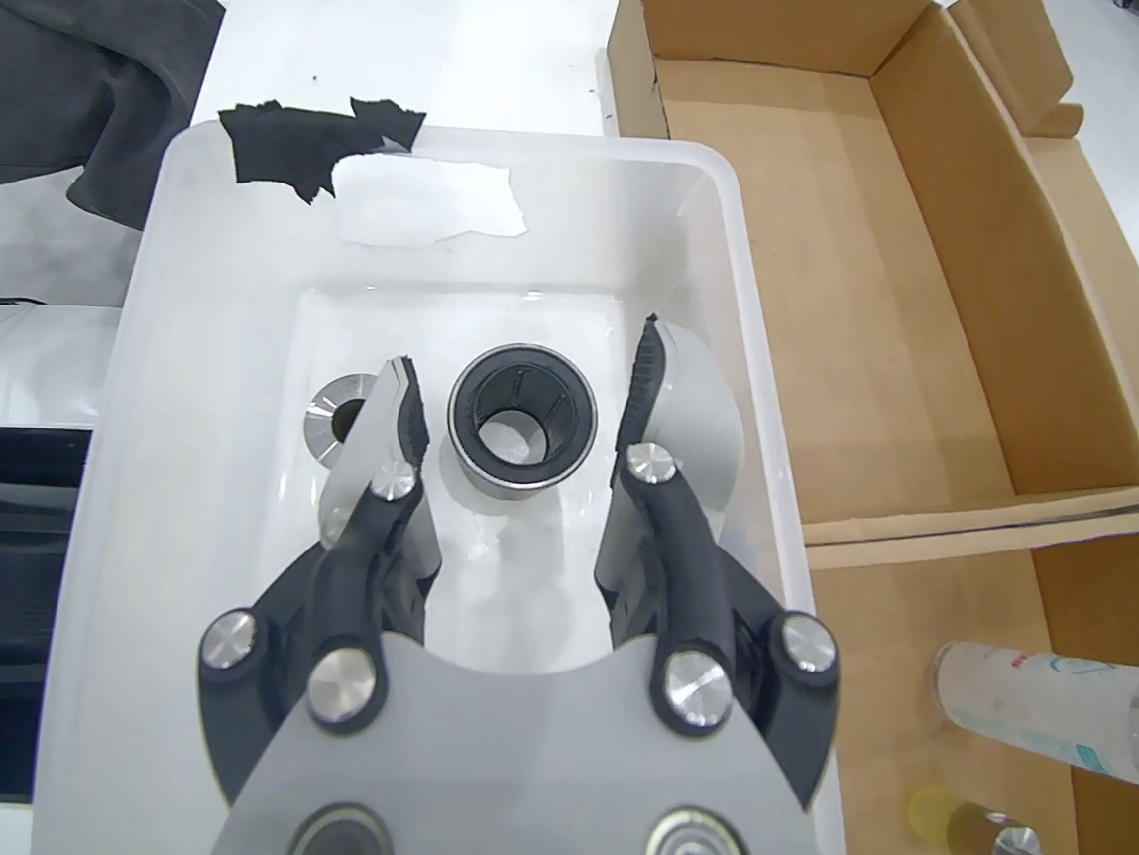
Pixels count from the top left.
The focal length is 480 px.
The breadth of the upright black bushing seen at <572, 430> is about 5 centimeters.
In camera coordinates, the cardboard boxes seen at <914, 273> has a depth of 28 centimeters.
